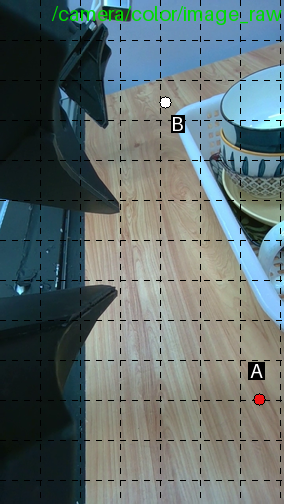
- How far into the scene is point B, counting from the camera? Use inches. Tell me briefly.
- The depth is 25.3 in.
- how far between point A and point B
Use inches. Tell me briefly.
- approx 26.0 in
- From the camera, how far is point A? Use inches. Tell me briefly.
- Depth: 8.6 in.
